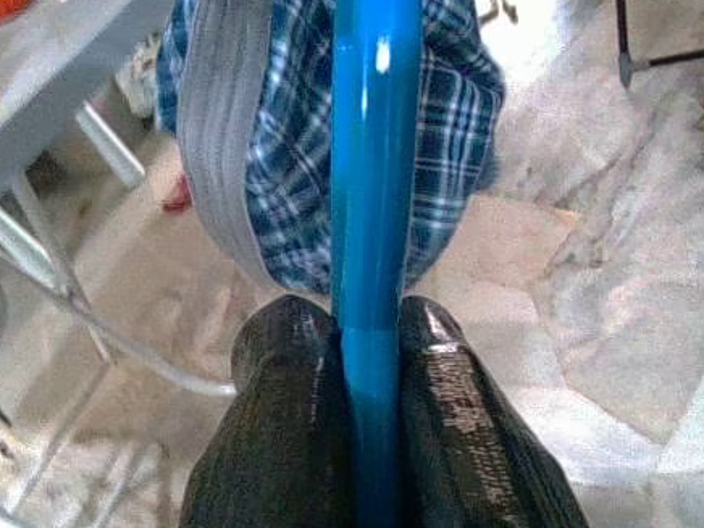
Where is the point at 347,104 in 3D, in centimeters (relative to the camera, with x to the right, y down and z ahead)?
(-0.1, -1.7, 7.2)

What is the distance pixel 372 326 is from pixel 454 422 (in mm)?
17

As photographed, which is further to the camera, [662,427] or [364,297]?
[662,427]

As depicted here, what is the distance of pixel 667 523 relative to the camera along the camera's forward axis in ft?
2.581

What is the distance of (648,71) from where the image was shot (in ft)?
4.319

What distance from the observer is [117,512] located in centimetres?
111.7

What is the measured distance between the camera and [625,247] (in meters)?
1.065

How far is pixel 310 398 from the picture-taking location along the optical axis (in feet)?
0.224

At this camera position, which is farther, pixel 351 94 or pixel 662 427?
pixel 662 427

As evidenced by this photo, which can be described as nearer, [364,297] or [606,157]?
[364,297]

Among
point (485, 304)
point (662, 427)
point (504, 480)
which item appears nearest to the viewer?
point (504, 480)

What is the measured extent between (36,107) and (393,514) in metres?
0.656

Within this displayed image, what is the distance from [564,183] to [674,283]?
29.4cm

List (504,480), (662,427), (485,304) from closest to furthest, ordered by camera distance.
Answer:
1. (504,480)
2. (662,427)
3. (485,304)

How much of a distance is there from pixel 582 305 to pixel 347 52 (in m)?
1.018

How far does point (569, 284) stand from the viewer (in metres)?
1.057

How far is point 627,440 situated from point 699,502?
10.9 centimetres

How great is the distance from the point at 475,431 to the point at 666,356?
3.155ft

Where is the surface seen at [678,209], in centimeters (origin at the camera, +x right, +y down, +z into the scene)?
(52.0, -8.5, 107.8)

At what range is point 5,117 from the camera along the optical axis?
1.956 feet

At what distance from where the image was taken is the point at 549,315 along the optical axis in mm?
1033

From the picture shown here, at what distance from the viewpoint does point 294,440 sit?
2.47 inches

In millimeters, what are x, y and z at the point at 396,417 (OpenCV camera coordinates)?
(5, 17, 71)
